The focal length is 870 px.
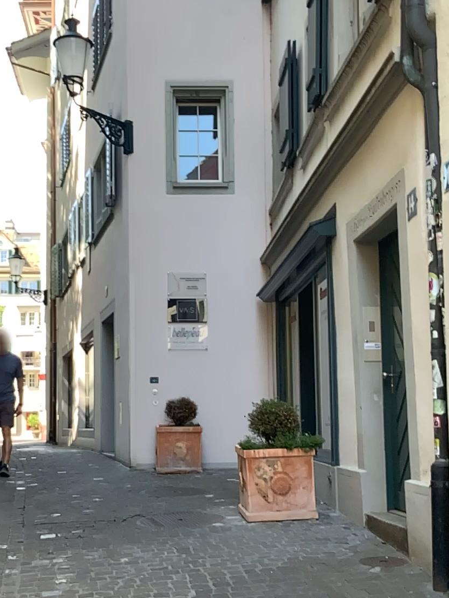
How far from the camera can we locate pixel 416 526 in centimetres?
495

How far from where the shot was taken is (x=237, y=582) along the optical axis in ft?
15.7

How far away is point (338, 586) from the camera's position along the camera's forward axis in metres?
4.65

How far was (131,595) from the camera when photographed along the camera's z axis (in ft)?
15.1

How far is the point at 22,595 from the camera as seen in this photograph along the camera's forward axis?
463 cm
